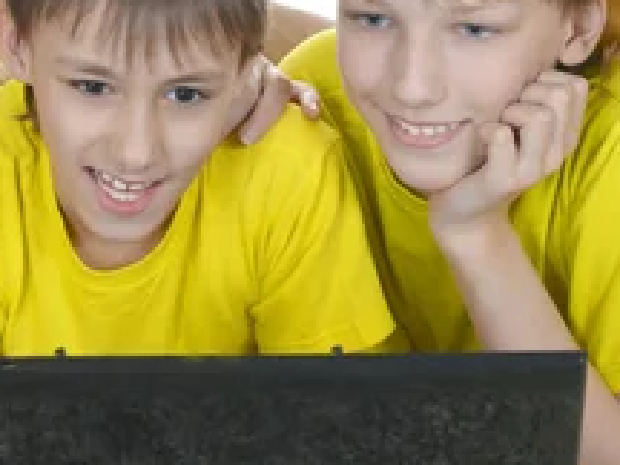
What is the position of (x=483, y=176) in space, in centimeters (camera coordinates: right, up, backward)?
(15, 5, -213)

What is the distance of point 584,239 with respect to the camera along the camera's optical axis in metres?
2.23

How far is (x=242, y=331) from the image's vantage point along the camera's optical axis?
2306mm

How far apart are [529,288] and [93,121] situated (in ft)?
1.34

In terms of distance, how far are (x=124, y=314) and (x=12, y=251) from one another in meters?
0.12

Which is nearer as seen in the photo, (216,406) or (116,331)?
(216,406)

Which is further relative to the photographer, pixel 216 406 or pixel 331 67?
pixel 331 67

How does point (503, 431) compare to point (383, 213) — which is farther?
point (383, 213)

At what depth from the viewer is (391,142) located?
218 cm

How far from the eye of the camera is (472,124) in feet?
7.06

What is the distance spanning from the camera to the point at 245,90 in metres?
2.20

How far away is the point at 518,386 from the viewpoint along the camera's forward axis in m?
1.75

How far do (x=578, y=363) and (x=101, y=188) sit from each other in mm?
575

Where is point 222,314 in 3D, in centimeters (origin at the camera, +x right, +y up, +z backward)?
(-8, -8, -228)

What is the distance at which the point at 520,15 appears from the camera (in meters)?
2.13

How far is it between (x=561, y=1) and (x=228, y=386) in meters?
0.58

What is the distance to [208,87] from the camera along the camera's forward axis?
2130mm

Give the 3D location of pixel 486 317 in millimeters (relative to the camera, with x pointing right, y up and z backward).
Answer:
(155, -74, -2173)

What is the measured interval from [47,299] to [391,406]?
56 cm

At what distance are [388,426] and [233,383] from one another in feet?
0.38

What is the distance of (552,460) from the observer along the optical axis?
1.81 metres
